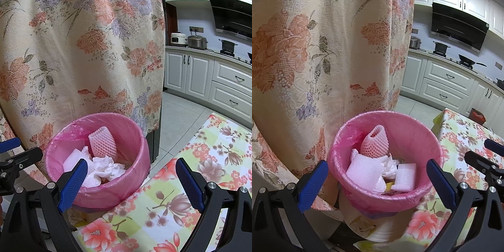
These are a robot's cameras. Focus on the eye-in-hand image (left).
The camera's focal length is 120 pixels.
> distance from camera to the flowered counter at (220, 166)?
about 23 centimeters
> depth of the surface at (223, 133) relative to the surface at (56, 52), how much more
about 8 centimeters
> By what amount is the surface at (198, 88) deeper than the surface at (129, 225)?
about 126 centimeters
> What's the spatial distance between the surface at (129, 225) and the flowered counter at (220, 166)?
about 26 centimeters
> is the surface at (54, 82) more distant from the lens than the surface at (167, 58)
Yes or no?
no
